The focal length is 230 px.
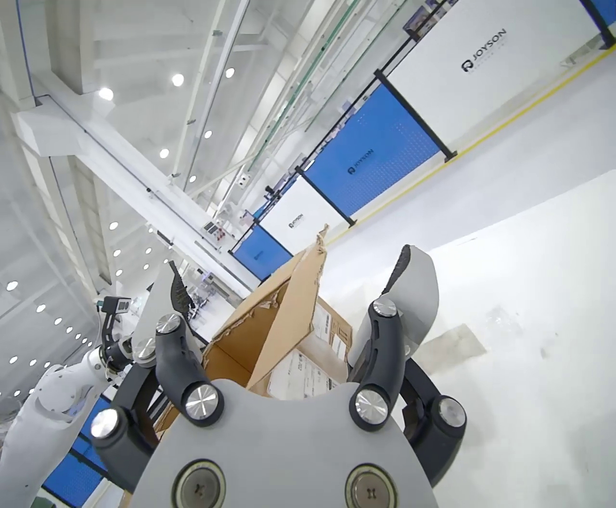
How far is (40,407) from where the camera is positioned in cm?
39.1

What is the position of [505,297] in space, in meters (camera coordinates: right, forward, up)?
(0.251, 0.258, -0.056)

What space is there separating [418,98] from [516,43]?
0.851 m

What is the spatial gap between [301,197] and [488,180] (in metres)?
2.498

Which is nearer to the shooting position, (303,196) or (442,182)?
(442,182)

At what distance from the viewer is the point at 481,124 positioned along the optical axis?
207.8cm

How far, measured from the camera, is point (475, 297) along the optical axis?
29.1cm

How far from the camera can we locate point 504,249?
1.001 ft

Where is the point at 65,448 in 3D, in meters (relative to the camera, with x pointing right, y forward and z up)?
(-0.445, 0.416, -0.387)

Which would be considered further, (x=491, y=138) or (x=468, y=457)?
(x=491, y=138)

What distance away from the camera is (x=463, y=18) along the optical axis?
1.694 m

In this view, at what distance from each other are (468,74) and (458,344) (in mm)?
2735

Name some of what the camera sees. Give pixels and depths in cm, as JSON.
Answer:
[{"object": "small flat scrap", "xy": [457, 341], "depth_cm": 26.8}, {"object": "white table", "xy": [530, 270], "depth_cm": 25.5}]

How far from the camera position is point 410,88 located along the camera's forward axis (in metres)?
2.184

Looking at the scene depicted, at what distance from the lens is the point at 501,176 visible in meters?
1.451

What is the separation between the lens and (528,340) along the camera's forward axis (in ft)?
0.685

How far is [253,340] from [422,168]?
2924 mm

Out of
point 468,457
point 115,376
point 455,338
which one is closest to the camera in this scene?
point 468,457
